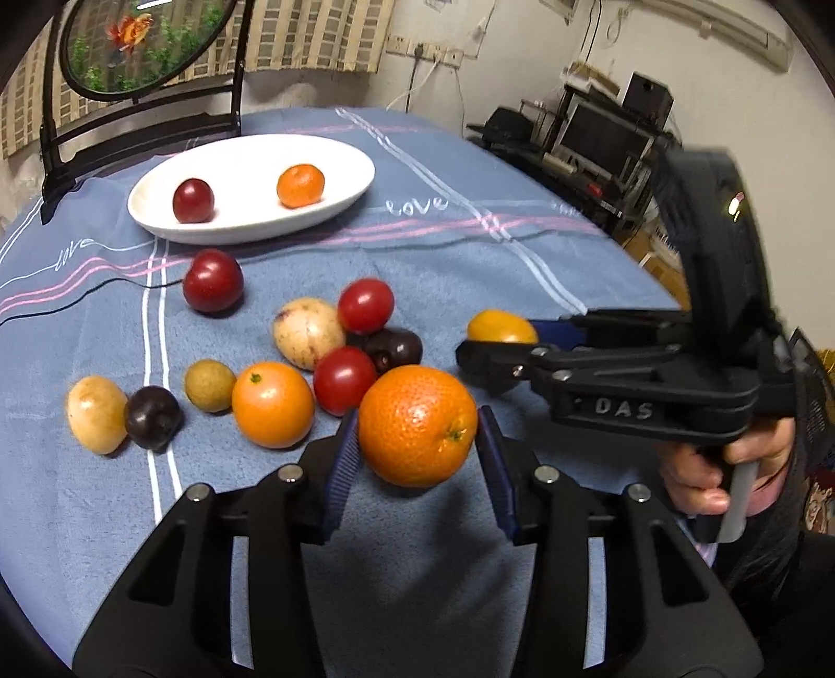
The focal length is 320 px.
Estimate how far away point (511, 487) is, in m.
0.07
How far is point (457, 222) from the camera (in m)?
0.30
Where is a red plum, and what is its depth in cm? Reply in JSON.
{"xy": [192, 200], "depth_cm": 19.4}
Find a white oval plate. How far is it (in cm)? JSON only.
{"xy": [250, 226], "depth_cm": 18.6}
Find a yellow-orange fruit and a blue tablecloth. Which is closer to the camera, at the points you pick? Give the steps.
Yellow-orange fruit: pixel (500, 325), depth ≈ 16.5 cm
Blue tablecloth: pixel (469, 260), depth ≈ 26.2 cm
Comparison: 16.5 < 26.2
Answer: yellow-orange fruit
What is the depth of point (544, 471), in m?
0.08
